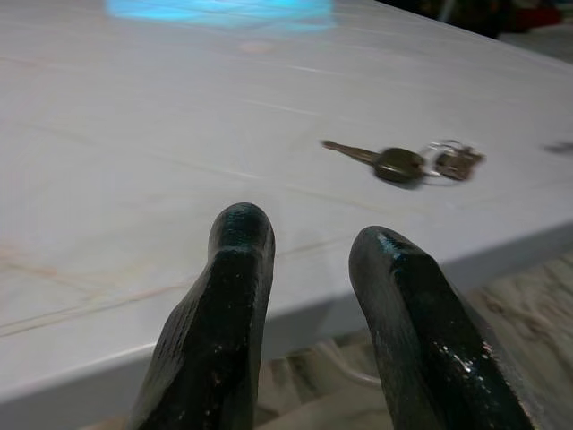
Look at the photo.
Query: Is it point <250, 69> or point <523, 327> that's farther from the camera?
Result: point <523, 327>
Query: As seen in the photo, which lies farther from the camera: point <443, 149> or point <286, 405>?
Result: point <286, 405>
Query: Which is further off, point <69, 134> or point <338, 388>?
Result: point <338, 388>
